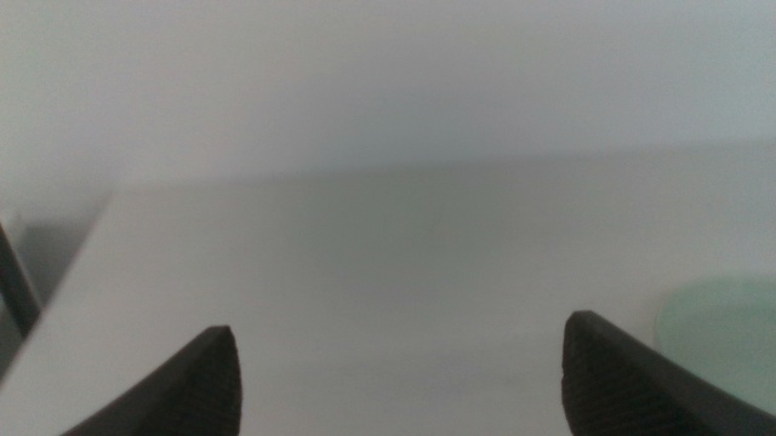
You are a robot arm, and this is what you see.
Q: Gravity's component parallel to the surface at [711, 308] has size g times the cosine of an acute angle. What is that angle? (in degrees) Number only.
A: 82
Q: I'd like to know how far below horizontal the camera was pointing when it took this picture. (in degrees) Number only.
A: 31
